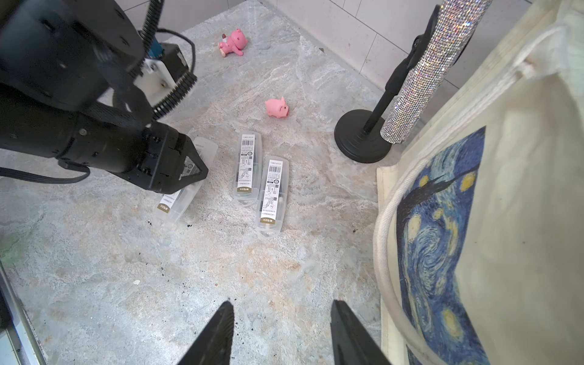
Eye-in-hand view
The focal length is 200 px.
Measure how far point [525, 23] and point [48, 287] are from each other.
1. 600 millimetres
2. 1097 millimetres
1
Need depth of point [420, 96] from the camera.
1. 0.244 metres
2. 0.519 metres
1
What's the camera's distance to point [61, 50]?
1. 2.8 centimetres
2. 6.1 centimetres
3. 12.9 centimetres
3
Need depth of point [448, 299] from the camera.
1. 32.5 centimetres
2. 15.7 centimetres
2
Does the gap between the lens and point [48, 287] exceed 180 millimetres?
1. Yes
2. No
1
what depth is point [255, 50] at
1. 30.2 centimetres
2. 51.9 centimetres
2
